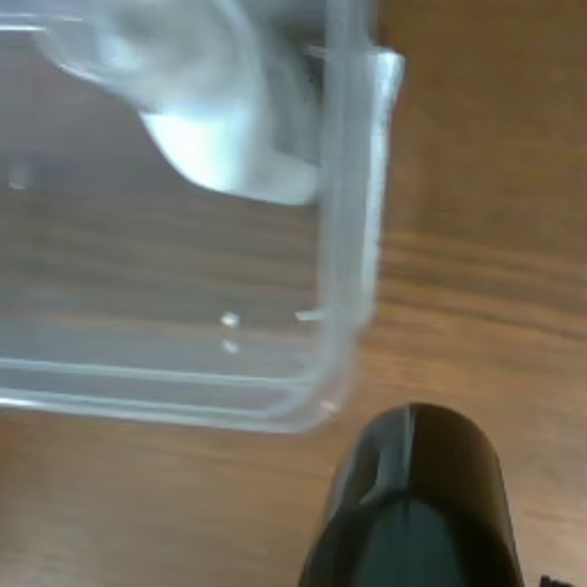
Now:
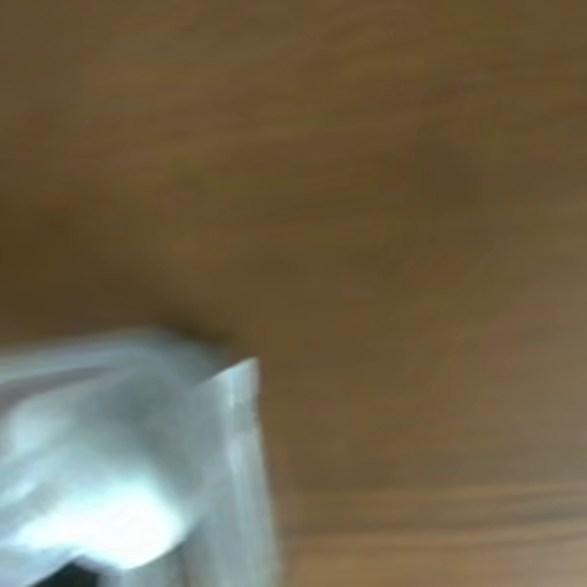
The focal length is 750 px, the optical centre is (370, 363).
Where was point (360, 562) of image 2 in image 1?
[452, 334]
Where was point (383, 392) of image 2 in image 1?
[526, 142]
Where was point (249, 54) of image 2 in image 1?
out of view
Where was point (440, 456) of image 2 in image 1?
[573, 232]
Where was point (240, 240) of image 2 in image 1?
out of view
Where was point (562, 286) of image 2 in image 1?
out of view
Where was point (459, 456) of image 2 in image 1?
out of view
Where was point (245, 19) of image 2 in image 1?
out of view
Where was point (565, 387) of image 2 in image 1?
out of view
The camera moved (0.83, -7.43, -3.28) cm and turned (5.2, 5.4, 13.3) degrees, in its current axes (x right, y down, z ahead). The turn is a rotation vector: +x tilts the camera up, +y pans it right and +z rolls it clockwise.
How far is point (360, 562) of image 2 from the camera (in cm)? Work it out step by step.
Match in image 1: (452, 334)
Lens distortion: small
With the camera's turn undone = (452, 334) rotated by (-5.2, -5.4, -13.3) degrees = (381, 392)
Shift in y = 392 - 562 = -170 px
Pixels from centre = 392 - 363 = 29 px
Depth = (focal length * move down - pixels from centre * move ahead) / shift = (750 * (-7.43) - 29 * (-3.28)) / (-170) = (-5572.5 - (-95.12)) / (-170) = -5477.38 / (-170) = 32.2 cm
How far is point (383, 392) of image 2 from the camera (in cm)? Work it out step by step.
Match in image 1: (526, 142)
Lens distortion: small
With the camera's turn undone = (526, 142) rotated by (-5.2, -5.4, -13.3) degrees = (406, 195)
Shift in y = 195 - 392 = -197 px
Pixels from centre = 195 - 363 = -168 px
Depth = (focal length * move down - pixels from centre * move ahead) / shift = (750 * (-7.43) - (-168) * (-3.28)) / (-197) = (-5572.5 - 551.04) / (-197) = -6123.54 / (-197) = 31.1 cm
